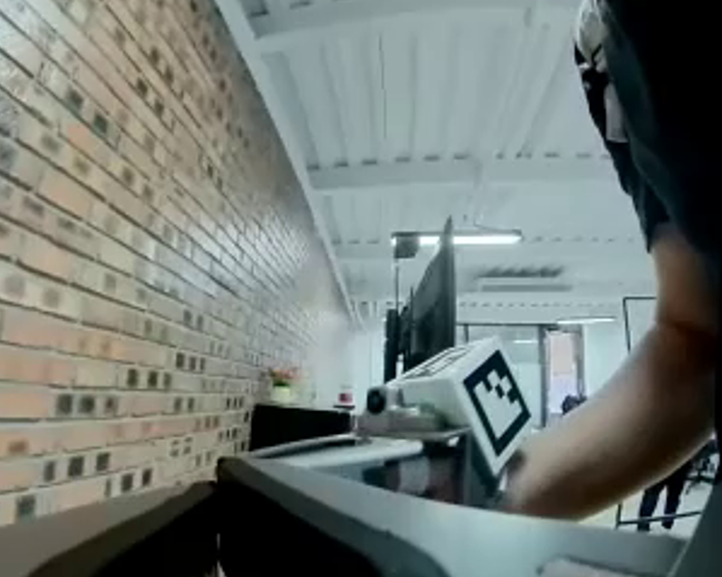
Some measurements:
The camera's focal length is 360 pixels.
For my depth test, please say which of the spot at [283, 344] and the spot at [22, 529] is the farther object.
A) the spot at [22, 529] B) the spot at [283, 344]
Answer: B)
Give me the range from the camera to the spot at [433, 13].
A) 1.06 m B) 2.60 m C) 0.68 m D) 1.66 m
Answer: D)
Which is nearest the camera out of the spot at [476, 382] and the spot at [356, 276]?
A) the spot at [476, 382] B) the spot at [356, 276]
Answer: A)
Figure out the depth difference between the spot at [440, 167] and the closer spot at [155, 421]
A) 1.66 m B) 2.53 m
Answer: B)
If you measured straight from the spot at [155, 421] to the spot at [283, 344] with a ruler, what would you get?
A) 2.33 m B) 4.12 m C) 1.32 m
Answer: C)
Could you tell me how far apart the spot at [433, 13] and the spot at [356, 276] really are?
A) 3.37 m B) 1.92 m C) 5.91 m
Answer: A)
